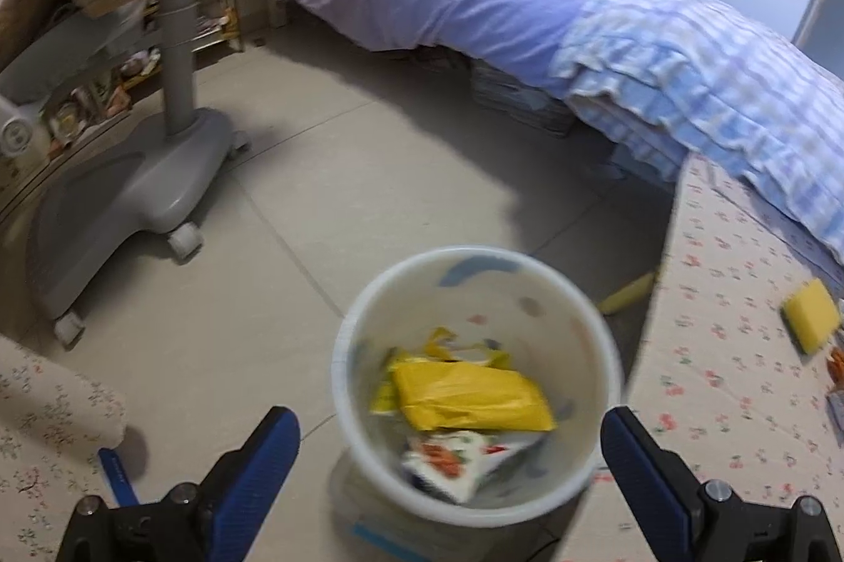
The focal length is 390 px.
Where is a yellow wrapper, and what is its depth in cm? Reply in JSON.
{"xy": [438, 394], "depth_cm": 28.4}
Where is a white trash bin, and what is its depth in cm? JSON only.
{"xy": [504, 298], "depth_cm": 30.8}
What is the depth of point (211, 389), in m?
0.491
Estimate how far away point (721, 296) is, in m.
0.278
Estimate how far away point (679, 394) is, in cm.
22.8
